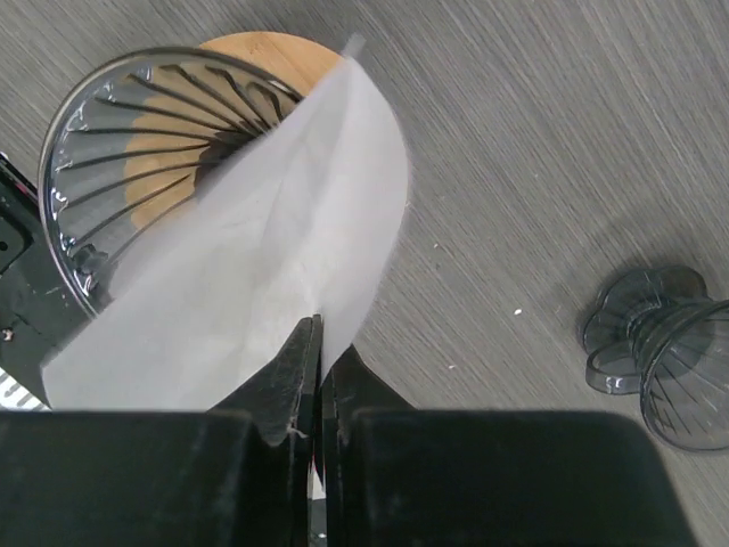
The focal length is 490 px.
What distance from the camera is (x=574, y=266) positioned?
0.354 meters

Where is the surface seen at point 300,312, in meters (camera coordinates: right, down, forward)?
(-0.017, 0.010, 0.130)

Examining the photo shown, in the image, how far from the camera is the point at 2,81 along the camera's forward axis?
27.1cm

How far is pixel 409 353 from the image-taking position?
36.3 centimetres

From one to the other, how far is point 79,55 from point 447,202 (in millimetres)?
239

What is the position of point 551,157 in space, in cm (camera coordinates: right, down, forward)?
(12.0, -7.5, 32.6)

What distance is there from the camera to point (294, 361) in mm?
105

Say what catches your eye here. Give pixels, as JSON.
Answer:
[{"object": "filter", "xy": [277, 262]}]

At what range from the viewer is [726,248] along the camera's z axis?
363 millimetres

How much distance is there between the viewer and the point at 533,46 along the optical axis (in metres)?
0.302

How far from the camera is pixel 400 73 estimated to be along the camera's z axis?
0.297m

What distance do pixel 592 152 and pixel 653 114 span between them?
43 millimetres

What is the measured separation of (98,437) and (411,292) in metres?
0.318

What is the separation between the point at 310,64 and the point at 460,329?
0.228 m

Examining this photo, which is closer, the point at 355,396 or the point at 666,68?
the point at 355,396

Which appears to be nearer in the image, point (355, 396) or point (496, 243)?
point (355, 396)

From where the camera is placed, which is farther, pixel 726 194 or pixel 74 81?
pixel 726 194

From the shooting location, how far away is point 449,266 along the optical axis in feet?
1.124
